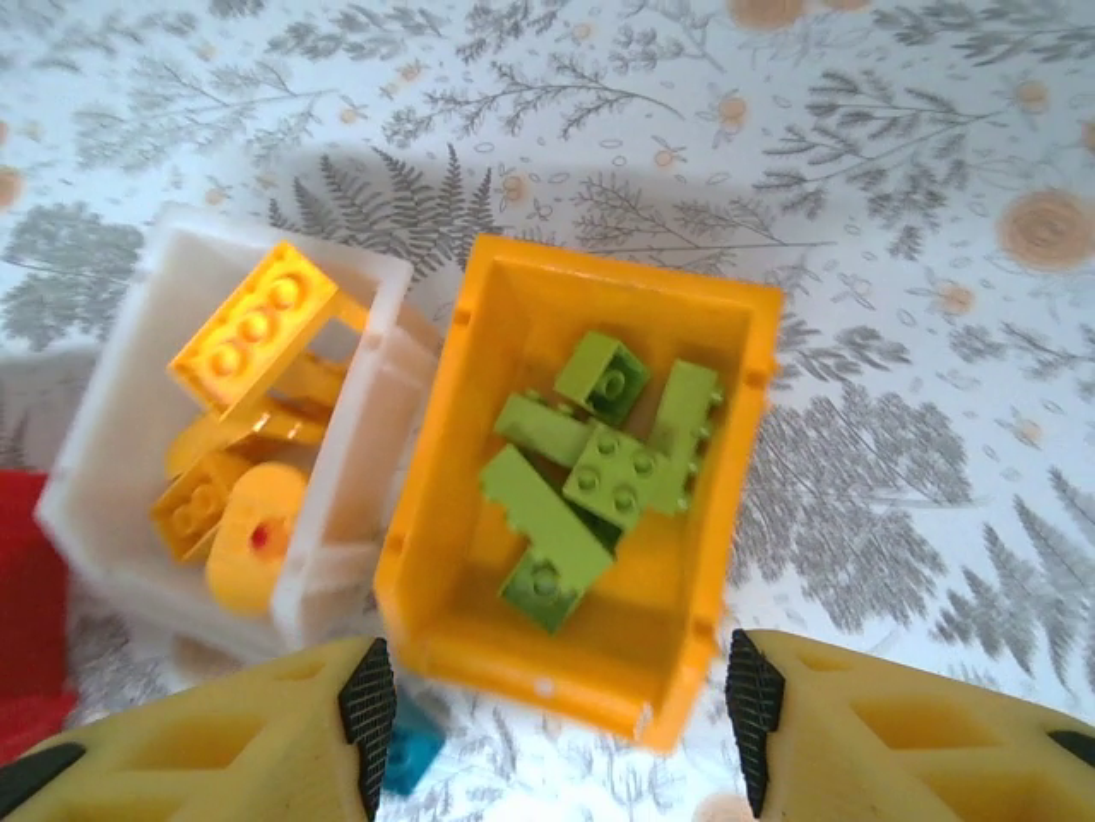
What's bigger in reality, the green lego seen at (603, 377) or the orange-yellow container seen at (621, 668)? orange-yellow container
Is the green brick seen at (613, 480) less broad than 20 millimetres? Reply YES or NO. NO.
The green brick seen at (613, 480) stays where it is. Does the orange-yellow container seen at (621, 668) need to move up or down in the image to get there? up
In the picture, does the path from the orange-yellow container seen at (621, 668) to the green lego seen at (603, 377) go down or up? up
